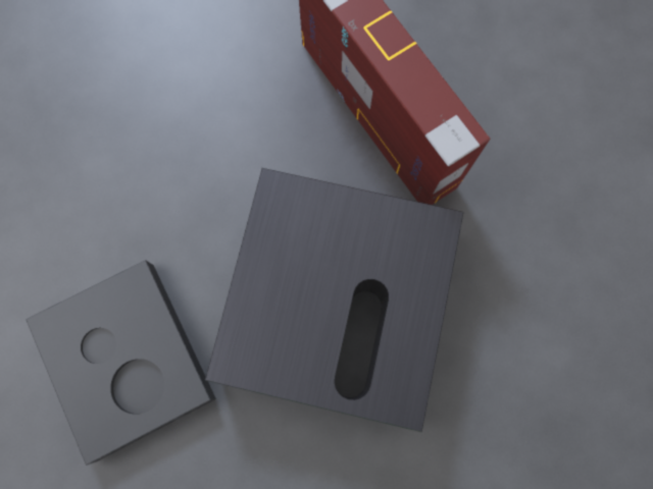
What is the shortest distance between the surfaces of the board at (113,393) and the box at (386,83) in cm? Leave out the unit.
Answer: 18.0
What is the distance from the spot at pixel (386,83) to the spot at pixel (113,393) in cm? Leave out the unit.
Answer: 25.9
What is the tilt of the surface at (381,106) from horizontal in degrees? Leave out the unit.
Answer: 90
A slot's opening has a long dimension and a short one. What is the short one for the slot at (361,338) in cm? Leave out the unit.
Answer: 2.2
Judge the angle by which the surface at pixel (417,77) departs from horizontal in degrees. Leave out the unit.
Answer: 0
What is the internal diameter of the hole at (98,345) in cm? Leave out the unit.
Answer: 2.3
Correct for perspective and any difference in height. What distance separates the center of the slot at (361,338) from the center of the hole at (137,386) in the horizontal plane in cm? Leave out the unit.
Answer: 14.5
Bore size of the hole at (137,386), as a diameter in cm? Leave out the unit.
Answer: 3.5
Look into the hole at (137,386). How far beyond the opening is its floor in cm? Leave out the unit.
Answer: 0.5
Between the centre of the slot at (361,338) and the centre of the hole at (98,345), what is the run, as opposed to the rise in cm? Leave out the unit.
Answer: 16.9
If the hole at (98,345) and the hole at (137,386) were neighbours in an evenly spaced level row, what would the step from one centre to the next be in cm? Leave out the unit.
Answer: 3.7
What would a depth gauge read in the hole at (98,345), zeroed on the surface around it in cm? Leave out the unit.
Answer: 0.3
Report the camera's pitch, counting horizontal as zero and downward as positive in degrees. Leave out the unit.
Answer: 78
